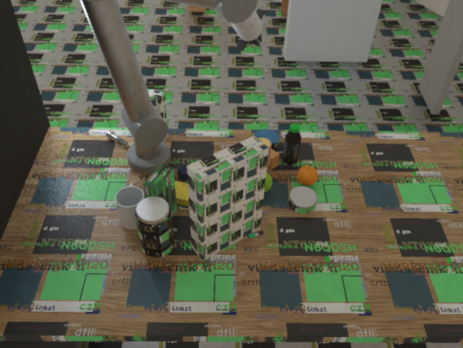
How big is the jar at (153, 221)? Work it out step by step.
Physical span ≈ 16.6 cm
Opposite edges: (151, 196), (157, 257)
Span in the image = √((157 - 151)² + (257 - 196)²) = 61 px
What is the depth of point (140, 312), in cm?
113.9
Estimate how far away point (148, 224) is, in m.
1.156
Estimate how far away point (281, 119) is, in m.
3.073
